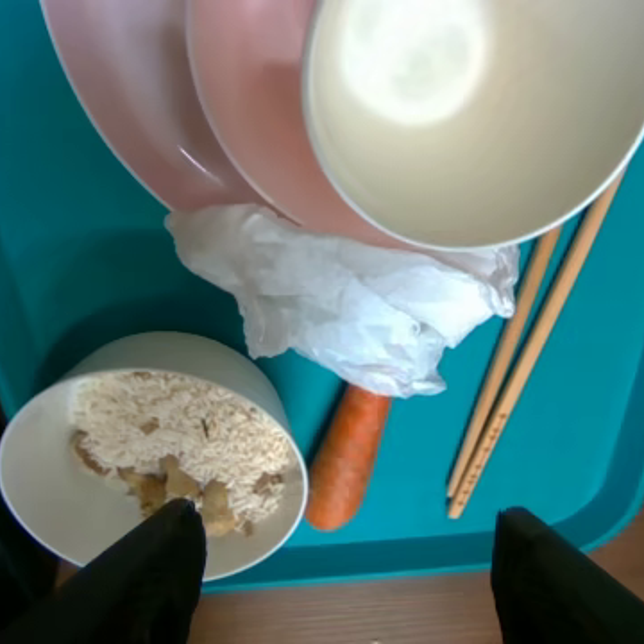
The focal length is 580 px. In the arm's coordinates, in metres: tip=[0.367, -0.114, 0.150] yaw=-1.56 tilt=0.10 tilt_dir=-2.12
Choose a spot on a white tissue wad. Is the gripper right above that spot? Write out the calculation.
White tissue wad: at (351, 303)
Where the gripper would land: (323, 289)
Gap right in the image: about 0.009 m
Gap up in the image: about -0.006 m
Image right, in the arm's axes = (cos(yaw), sin(yaw)) = (cos(-1.56), sin(-1.56)) = (0.011, -1.000)
Image up, in the arm's axes = (-sin(yaw), cos(yaw)) = (1.000, 0.011)
Move = gap right * image right + gap up * image up = 0.009 * (0.011, -1.000) + (-0.006) * (1.000, 0.011) = (-0.006, -0.009) m
Goal = tip + move = (0.367, -0.114) + (-0.006, -0.009) = (0.361, -0.123) m
Distance to move = sqrt((-0.006)^2 + (-0.009)^2) = 0.011 m
Lined up (within 0.02 m)? 0.011 < 0.02, so yes
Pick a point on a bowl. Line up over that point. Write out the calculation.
Bowl: at (72, 510)
Where the gripper would land: (323, 289)
Gap right in the image: about -0.111 m
Gap up in the image: about -0.122 m
Image right, in the arm's axes = (cos(yaw), sin(yaw)) = (cos(-1.56), sin(-1.56)) = (0.011, -1.000)
Image up, in the arm's axes = (-sin(yaw), cos(yaw)) = (1.000, 0.011)
Move = gap right * image right + gap up * image up = -0.111 * (0.011, -1.000) + (-0.122) * (1.000, 0.011) = (-0.123, 0.110) m
Goal = tip + move = (0.367, -0.114) + (-0.123, 0.110) = (0.244, -0.004) m
Distance to move = sqrt((-0.123)^2 + 0.110^2) = 0.165 m
Lined up before the move (within 0.02 m)? 0.165 >= 0.02, so no
